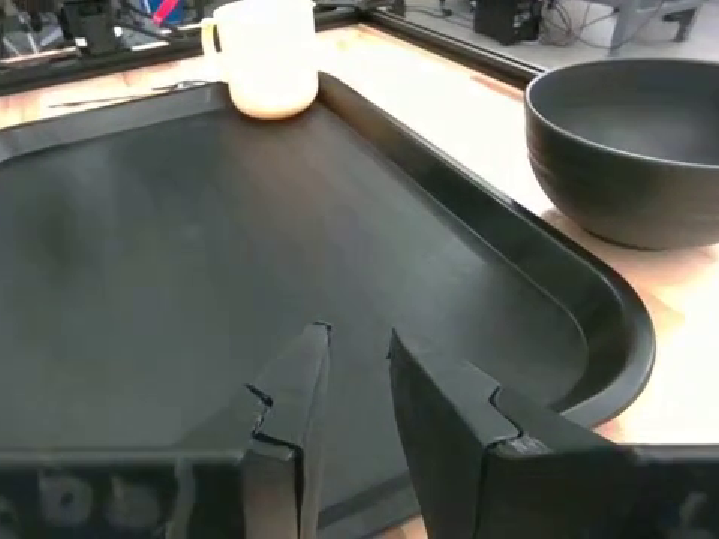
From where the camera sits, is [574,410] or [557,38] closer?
[574,410]

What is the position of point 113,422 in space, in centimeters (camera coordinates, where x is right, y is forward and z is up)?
(-10.7, 20.3, -6.7)

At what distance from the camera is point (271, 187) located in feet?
1.14

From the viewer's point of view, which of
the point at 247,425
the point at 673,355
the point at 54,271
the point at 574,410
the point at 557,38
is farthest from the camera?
the point at 557,38

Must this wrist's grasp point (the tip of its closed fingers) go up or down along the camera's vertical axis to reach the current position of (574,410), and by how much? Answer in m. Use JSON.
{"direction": "down", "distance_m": 0.033}

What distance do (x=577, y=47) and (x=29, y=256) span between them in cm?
342.7

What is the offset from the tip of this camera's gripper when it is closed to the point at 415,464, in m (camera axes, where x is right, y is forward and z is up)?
(0.008, -0.022, -0.017)

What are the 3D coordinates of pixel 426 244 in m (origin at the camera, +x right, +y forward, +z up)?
(0.039, 0.291, 0.015)

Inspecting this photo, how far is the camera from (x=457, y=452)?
6.8 cm

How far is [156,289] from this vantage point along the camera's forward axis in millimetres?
267

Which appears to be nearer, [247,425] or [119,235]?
[247,425]

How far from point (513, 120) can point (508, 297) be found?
0.23 metres

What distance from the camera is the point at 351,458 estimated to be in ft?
0.61

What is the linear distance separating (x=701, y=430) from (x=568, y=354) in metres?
0.05

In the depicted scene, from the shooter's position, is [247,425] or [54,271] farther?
[54,271]

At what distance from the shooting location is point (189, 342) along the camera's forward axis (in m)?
0.24

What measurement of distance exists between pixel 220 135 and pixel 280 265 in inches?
7.76

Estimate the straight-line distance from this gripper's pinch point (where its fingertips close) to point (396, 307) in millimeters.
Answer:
142

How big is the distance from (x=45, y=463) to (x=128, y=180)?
0.38 m

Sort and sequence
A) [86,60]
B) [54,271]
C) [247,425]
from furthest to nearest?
[86,60] → [54,271] → [247,425]

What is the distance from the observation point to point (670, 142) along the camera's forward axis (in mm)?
320

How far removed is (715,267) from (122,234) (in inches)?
13.77

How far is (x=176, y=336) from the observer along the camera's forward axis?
0.787 ft

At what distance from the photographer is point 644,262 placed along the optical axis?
10.83 inches

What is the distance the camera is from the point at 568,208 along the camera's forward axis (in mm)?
271

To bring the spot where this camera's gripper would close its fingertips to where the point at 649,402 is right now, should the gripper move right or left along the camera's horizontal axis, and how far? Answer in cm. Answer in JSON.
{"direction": "right", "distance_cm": 11.6}

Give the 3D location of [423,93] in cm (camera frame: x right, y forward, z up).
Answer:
(6.2, 48.8, 17.5)
